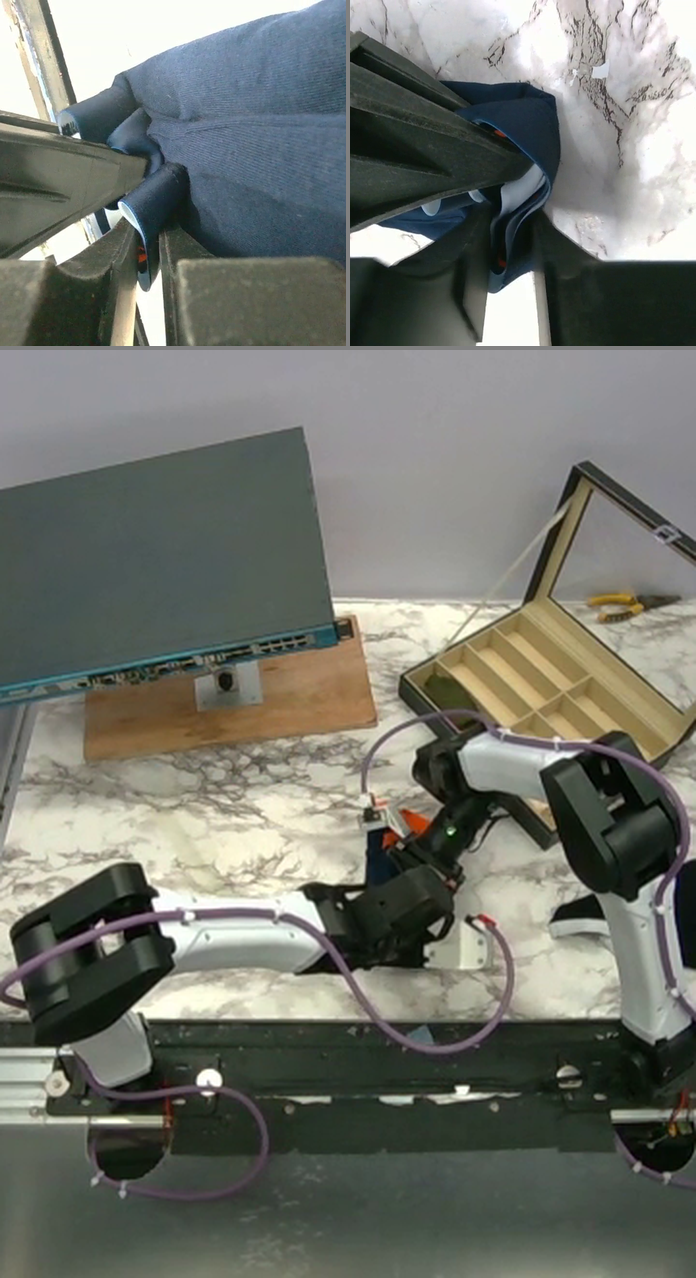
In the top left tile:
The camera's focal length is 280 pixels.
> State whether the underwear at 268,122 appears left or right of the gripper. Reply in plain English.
With the gripper as reference, the underwear at 268,122 sits to the right.
